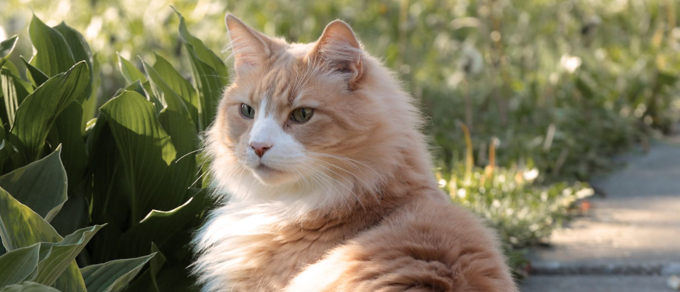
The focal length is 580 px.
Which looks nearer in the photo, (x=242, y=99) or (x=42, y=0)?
(x=242, y=99)

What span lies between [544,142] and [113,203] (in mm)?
3184

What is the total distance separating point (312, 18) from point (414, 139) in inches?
157

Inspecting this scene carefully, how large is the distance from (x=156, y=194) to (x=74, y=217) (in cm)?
28

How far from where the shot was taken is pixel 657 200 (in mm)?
3699

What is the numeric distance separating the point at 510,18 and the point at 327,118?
4789 millimetres

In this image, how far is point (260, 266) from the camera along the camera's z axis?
1.88m

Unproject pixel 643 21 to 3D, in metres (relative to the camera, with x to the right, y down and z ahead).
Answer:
(3.45, -1.42, 6.61)

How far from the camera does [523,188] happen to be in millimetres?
3461

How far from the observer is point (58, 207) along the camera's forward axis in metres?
1.73

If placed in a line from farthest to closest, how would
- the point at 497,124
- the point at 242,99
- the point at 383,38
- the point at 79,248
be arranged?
the point at 383,38 > the point at 497,124 > the point at 242,99 > the point at 79,248

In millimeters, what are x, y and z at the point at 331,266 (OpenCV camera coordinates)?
(-25, 352, 1692)

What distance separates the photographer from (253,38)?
207 cm

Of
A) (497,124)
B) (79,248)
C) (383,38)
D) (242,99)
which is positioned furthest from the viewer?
(383,38)

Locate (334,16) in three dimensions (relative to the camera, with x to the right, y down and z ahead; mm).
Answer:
(-56, -1362, 6141)

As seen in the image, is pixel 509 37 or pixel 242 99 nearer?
pixel 242 99

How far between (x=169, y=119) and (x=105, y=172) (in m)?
0.36

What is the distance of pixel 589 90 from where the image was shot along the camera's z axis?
473 centimetres

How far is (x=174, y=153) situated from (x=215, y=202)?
0.26m

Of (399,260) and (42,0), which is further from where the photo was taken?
(42,0)

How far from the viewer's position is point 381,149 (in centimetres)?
192

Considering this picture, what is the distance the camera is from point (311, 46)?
213 cm

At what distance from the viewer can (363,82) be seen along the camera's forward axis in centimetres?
198
